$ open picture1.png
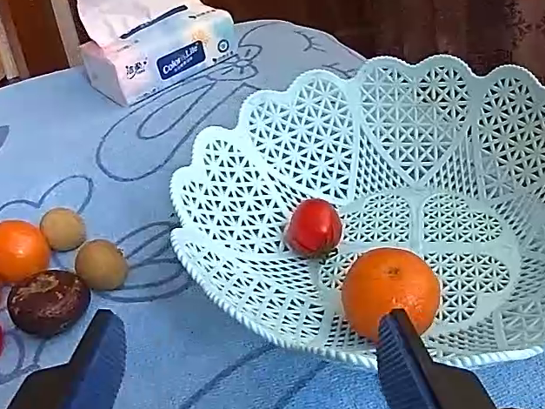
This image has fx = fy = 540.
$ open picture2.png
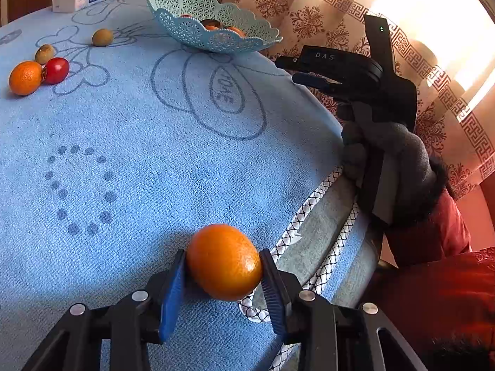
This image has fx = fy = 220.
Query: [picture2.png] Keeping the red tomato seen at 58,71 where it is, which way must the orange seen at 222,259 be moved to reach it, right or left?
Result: left
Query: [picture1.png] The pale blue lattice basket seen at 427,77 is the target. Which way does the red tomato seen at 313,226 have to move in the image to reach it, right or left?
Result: right
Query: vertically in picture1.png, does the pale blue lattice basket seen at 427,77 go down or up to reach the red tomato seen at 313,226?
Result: down
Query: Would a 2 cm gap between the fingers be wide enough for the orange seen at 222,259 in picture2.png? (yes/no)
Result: no
